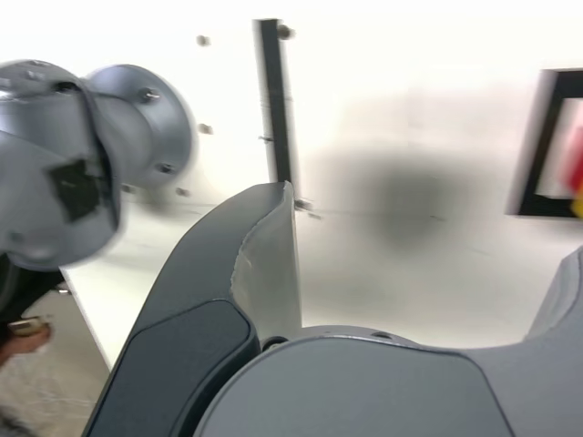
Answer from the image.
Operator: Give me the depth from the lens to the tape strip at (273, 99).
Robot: It's 0.273 m away.
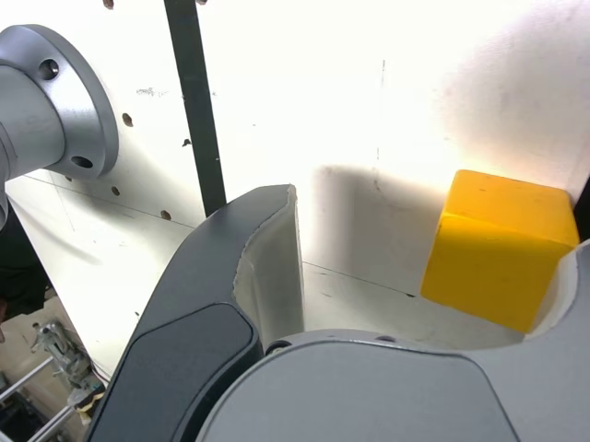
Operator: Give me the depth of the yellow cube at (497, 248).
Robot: It's 0.118 m away.
